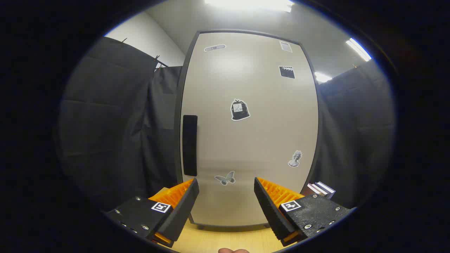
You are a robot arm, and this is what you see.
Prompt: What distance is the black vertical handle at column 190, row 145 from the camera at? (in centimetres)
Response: 22.6

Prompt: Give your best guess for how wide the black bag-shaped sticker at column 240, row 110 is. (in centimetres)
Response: 3.8

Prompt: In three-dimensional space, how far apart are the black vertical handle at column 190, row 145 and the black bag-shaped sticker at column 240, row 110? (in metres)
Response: 0.137

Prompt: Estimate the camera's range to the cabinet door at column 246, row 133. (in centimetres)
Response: 24.9

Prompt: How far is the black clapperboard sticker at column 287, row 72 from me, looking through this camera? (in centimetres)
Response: 23.6

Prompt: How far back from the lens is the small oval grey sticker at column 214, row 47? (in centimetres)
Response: 23.7

